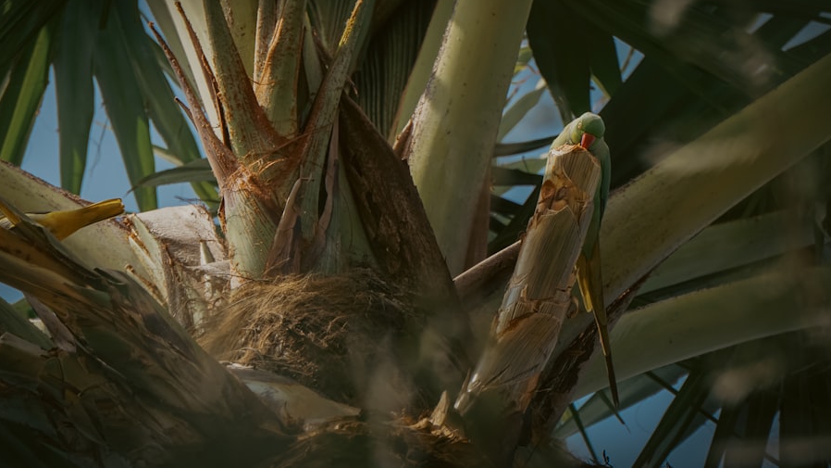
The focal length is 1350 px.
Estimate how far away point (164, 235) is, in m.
2.080
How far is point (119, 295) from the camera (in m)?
1.409
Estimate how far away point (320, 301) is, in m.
1.797
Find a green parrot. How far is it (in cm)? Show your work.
Position in the image: (590, 248)
Opposite edges: (585, 115), (618, 407)
Apparent span = √((618 - 585)² + (407 - 115)²) = 294 px
Actual span ≈ 38.0 cm
Distance from the camera = focal length × actual span / apparent span = 1350 × 38.0 / 294 = 174.5 cm
